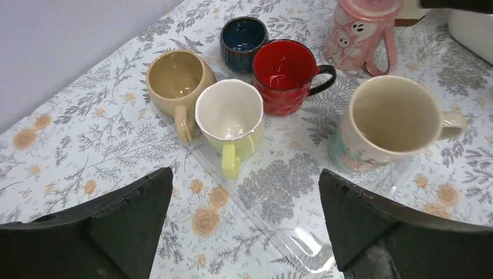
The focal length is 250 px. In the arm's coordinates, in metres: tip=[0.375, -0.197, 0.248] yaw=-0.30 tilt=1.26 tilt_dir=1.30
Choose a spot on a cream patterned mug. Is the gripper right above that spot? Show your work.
Cream patterned mug: pixel (389, 116)
Going straight down, the gripper lands at: (257, 214)
Gap right in the picture ~ 0.165 m
Gap up in the picture ~ 0.105 m
Picture right, in the arm's axes = (cos(yaw), sin(yaw)) = (cos(-0.30), sin(-0.30)) = (0.955, -0.296)
Picture up, in the arm's axes = (-sin(yaw), cos(yaw)) = (0.296, 0.955)
Move = gap right * picture right + gap up * picture up = 0.165 * (0.955, -0.296) + 0.105 * (0.296, 0.955) = (0.189, 0.051) m
Goal = tip + move = (0.375, -0.197) + (0.189, 0.051) = (0.564, -0.146) m
Distance to move = sqrt(0.189**2 + 0.051**2) = 0.196 m
Lined up (within 0.02 m)? 0.196 >= 0.02, so no
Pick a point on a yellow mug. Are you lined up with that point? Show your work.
Yellow mug: pixel (229, 113)
Going straight down, the gripper lands at: (257, 214)
Gap right in the picture ~ -0.032 m
Gap up in the picture ~ 0.122 m
Picture right, in the arm's axes = (cos(yaw), sin(yaw)) = (cos(-0.30), sin(-0.30)) = (0.955, -0.296)
Picture up, in the arm's axes = (-sin(yaw), cos(yaw)) = (0.296, 0.955)
Move = gap right * picture right + gap up * picture up = -0.032 * (0.955, -0.296) + 0.122 * (0.296, 0.955) = (0.006, 0.126) m
Goal = tip + move = (0.375, -0.197) + (0.006, 0.126) = (0.381, -0.071) m
Distance to move = sqrt(0.006**2 + 0.126**2) = 0.126 m
Lined up (within 0.02 m)? 0.126 >= 0.02, so no
